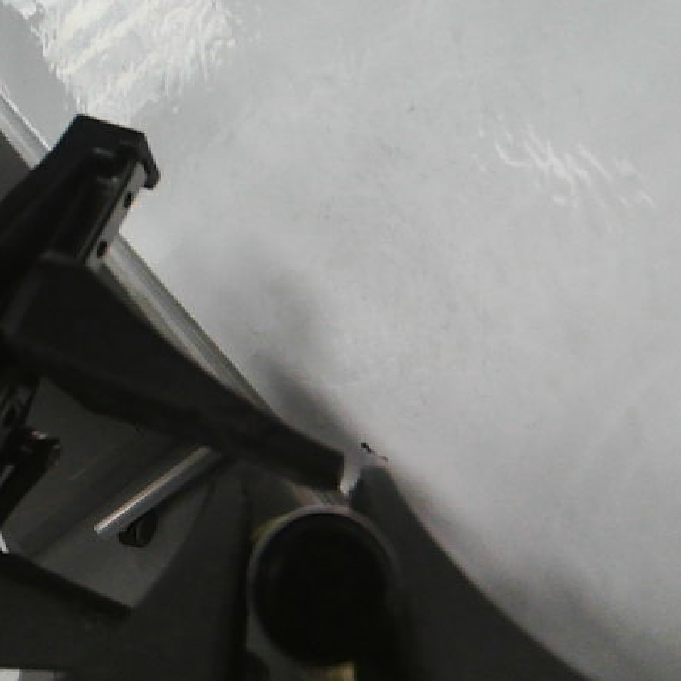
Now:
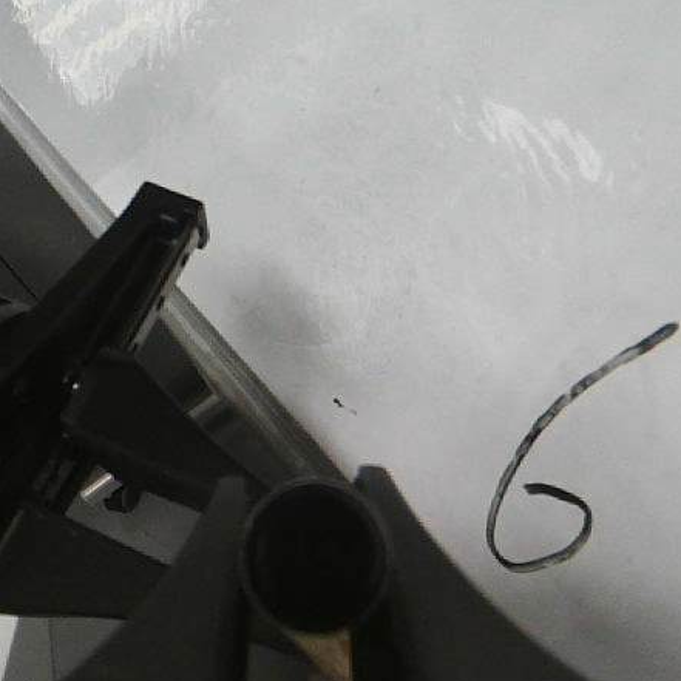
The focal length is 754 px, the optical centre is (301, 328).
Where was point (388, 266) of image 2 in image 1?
[424, 299]
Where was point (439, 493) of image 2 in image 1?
[483, 553]
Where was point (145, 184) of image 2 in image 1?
moved
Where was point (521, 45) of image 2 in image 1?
[576, 56]
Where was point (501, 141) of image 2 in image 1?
[553, 161]
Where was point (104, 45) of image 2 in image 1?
[121, 70]
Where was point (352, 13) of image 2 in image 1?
[385, 28]
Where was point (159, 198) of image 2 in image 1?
moved
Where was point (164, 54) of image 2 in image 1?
[183, 78]
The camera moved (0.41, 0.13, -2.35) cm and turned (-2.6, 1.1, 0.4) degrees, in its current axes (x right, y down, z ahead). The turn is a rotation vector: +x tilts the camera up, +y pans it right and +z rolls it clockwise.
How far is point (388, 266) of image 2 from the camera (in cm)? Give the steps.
In image 1: (424, 299)
Lens distortion: small
With the camera's turn undone = (424, 299) rotated by (2.6, -1.1, -0.4) degrees = (409, 264)
Shift in x = 409 - 388 = 21 px
Pixels from centre = 409 - 301 = 108 px
Depth = (focal length * move right - pixels from centre * move ahead) / shift = (754 * 0.41 - 108 * (-2.35)) / 21 = (309.14 - (-253.8)) / 21 = 562.94 / 21 = 26.8 cm
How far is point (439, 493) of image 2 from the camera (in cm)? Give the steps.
In image 1: (483, 553)
Lens distortion: small
With the camera's turn undone = (483, 553) rotated by (2.6, -1.1, -0.4) degrees = (467, 514)
Shift in x = 467 - 439 = 28 px
Pixels from centre = 467 - 301 = 166 px
Depth = (focal length * move right - pixels from centre * move ahead) / shift = (754 * 0.41 - 166 * (-2.35)) / 28 = (309.14 - (-390.1)) / 28 = 699.24 / 28 = 25.0 cm
